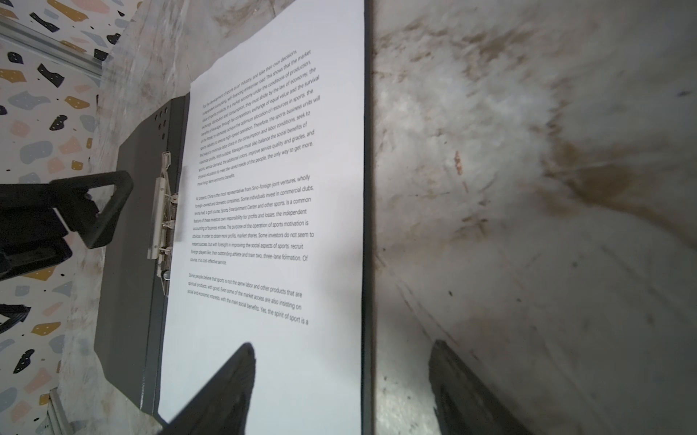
camera depth of point [322, 43]: 0.15 m
camera depth of point [498, 111]: 0.09 m
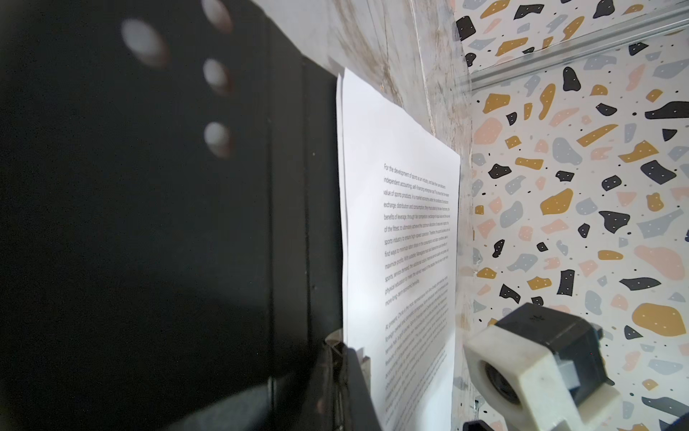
camera depth of point [141, 183]: 0.05 m
camera depth of point [286, 125]: 0.08 m
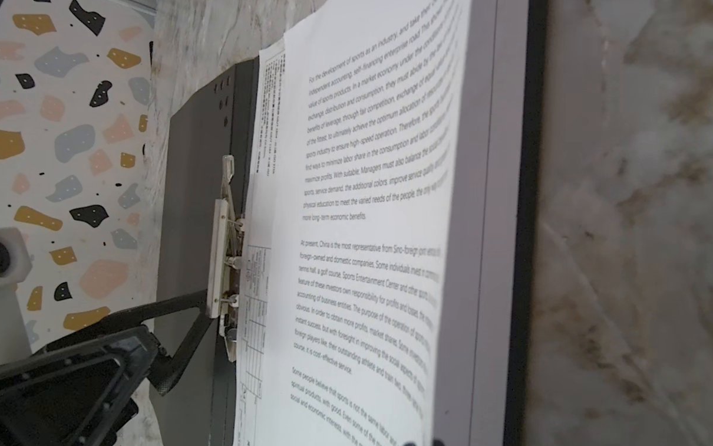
camera depth of point [494, 176]: 0.12 m
camera depth of point [425, 212]: 0.14 m
